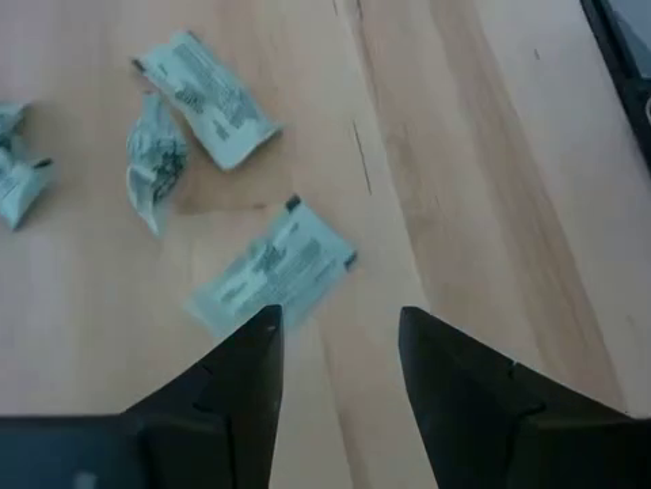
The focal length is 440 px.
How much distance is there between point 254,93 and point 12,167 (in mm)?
91

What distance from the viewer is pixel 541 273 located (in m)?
0.193

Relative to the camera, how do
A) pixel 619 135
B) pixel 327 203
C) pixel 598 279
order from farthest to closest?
1. pixel 619 135
2. pixel 598 279
3. pixel 327 203

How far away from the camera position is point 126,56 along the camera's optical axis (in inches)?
6.58

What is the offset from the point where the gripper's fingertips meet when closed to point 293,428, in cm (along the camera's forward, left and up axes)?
(3.9, 1.5, -4.3)

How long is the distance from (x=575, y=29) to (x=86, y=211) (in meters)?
0.257

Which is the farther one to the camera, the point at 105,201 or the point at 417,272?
the point at 417,272

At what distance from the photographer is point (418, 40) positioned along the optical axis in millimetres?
209

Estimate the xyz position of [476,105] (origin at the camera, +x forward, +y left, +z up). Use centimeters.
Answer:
(20.8, -7.0, 6.5)

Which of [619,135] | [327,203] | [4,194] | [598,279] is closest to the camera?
[4,194]

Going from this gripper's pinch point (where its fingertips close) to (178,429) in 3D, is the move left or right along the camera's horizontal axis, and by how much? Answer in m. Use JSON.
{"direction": "left", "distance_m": 0.018}

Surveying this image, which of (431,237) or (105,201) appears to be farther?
(431,237)

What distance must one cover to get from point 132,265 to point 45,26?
0.327 ft

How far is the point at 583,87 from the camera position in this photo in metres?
0.230

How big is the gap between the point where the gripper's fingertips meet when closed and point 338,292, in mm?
56

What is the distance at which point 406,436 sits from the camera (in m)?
0.158

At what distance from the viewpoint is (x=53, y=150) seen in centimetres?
15.1

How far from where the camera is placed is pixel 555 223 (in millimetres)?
202

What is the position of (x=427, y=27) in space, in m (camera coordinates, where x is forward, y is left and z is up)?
(0.212, -0.049, 0.103)

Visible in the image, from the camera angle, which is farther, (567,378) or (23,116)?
(567,378)

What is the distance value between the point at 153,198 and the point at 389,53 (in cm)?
12.5

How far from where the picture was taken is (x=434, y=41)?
0.211 m

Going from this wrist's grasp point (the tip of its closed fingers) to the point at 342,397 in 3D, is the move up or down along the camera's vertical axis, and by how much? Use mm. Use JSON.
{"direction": "down", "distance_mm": 34}

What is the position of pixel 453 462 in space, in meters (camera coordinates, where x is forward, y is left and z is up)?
(0.078, -0.023, -0.039)

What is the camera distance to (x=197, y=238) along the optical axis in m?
0.156

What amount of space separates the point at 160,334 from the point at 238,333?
69mm
